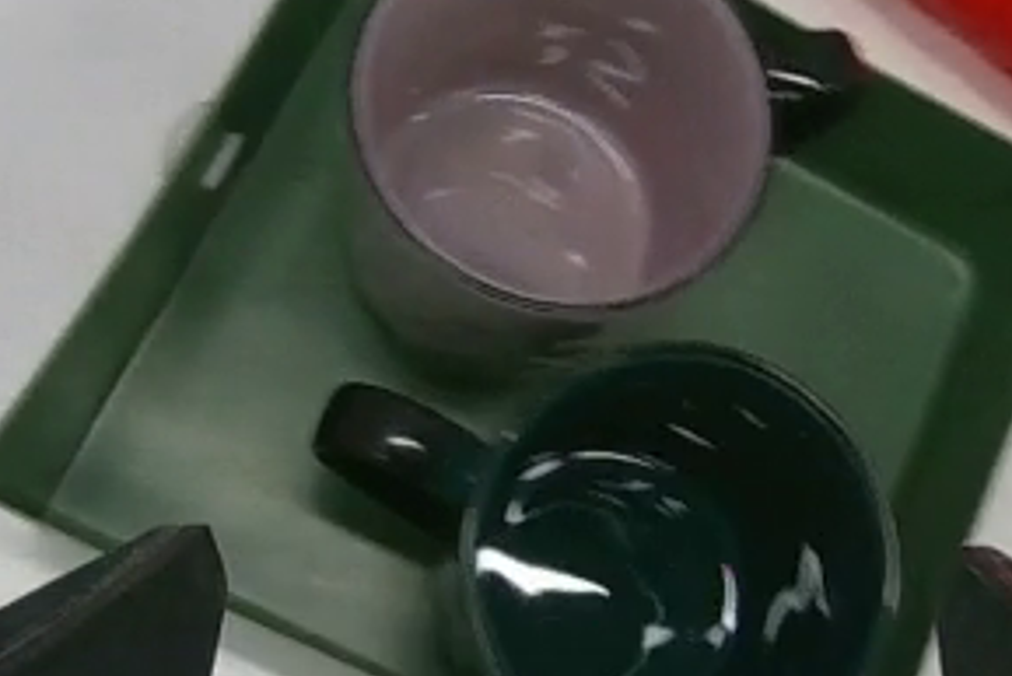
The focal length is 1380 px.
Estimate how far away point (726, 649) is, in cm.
33.9
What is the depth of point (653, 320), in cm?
36.5
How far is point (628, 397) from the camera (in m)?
0.294
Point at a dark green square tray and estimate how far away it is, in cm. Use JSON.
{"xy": [901, 264], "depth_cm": 38.6}
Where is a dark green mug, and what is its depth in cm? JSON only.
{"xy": [670, 586], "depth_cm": 34.7}
